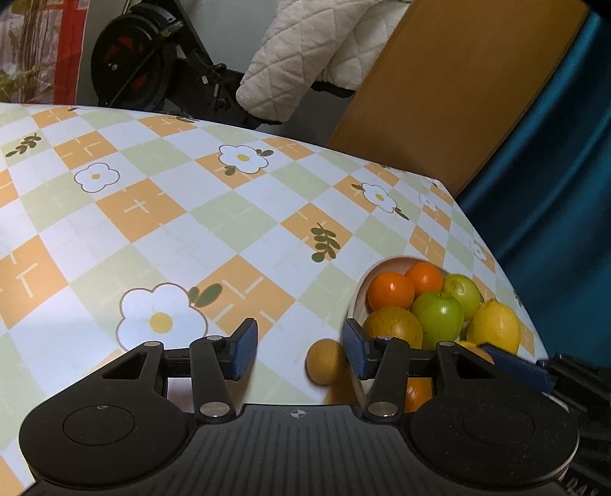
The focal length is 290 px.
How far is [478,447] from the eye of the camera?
1.55 inches

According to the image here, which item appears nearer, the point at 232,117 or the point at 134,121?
the point at 134,121

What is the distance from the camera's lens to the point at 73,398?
50mm

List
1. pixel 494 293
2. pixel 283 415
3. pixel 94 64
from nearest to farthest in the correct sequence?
1. pixel 283 415
2. pixel 494 293
3. pixel 94 64

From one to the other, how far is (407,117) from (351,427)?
1.888ft

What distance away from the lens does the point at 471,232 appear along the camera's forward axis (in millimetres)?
437

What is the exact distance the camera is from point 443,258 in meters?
0.332

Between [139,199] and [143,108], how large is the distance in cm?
99.2

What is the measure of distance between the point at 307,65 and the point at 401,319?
62.2cm

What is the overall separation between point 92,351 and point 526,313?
552 mm

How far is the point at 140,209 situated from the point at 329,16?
0.594 meters

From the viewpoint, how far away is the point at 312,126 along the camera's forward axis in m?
0.998

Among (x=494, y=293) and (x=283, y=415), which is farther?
(x=494, y=293)

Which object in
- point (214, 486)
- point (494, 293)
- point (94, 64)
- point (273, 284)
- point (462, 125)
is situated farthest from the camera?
point (94, 64)

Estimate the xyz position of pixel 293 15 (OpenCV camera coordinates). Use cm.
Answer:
(-1.3, -56.9, 49.1)

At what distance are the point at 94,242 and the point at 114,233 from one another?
0.018 meters

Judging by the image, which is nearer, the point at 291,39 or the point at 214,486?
the point at 214,486

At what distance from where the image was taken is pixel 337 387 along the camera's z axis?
17.3 centimetres

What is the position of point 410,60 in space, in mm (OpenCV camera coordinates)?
(207, -367, 407)

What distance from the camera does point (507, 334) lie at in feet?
0.642

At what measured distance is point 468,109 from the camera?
1.430 feet

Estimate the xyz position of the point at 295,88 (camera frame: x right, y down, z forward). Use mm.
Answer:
(-8, -408, 602)

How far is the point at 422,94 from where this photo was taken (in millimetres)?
447
